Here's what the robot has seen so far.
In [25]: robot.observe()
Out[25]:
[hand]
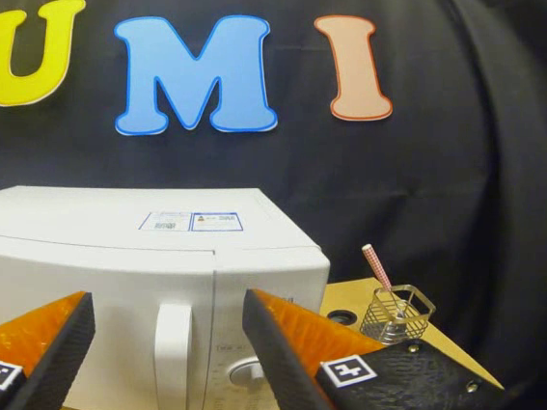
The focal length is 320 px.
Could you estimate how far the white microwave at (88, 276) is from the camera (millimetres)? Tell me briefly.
Approximately 170mm.
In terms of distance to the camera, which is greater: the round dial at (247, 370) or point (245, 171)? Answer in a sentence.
Point (245, 171) is deeper.
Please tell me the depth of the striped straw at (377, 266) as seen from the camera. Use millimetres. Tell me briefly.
Maybe 444mm.
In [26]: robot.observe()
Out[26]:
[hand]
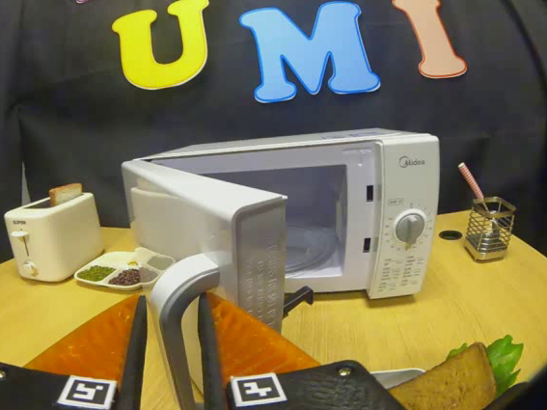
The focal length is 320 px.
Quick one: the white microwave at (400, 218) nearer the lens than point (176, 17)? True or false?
True.
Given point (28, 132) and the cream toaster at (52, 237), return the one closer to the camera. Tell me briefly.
The cream toaster at (52, 237), I think.
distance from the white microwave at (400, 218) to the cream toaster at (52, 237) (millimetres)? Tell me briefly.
Close to 562mm.
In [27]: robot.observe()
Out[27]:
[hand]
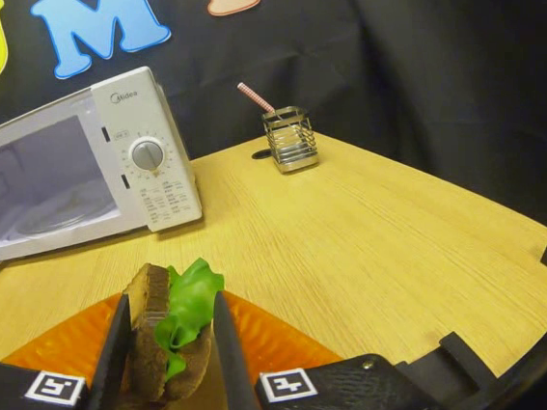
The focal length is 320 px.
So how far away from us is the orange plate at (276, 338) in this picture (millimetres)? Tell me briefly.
107mm from the camera.
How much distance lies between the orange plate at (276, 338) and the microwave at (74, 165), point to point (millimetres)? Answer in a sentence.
The distance is about 457mm.
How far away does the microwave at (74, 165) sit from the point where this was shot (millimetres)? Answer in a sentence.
I'd estimate 418mm.
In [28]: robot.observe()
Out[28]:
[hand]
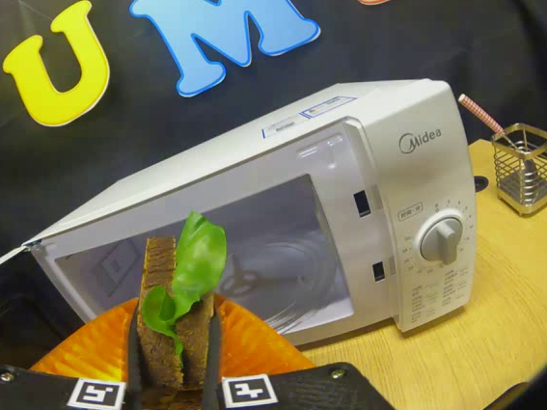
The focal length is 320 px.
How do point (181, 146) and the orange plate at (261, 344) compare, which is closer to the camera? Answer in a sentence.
The orange plate at (261, 344) sits closer.
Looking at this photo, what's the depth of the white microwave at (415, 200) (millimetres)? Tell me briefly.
Roughly 207mm.
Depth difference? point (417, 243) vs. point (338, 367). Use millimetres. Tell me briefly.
145mm.
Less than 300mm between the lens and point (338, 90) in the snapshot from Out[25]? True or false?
False.
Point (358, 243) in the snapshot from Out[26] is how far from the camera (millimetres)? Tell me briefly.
Maybe 418mm.
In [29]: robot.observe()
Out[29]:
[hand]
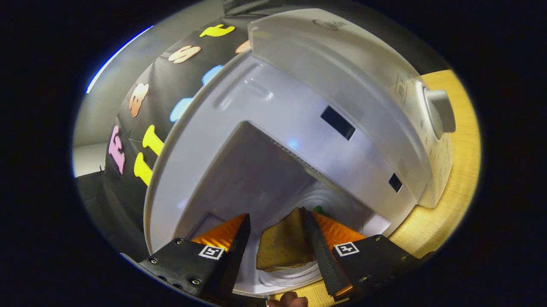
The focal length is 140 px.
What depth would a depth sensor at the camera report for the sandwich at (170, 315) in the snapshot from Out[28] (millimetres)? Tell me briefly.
Somewhere near 109mm.
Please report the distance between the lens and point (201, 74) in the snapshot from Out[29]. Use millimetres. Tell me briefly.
Maybe 465mm.
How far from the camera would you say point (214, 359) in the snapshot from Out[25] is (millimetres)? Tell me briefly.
203mm or so.
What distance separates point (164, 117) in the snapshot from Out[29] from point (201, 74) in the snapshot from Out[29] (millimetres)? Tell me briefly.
Estimated: 291mm.
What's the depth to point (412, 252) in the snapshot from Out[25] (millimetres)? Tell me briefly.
Depth: 723mm.
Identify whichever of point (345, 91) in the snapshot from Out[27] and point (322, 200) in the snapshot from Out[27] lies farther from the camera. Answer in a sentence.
I'd go with point (345, 91) in the snapshot from Out[27].
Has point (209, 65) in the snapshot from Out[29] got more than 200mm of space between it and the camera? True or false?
True.
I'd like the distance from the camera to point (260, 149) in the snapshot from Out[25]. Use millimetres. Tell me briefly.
Estimated at 651mm.
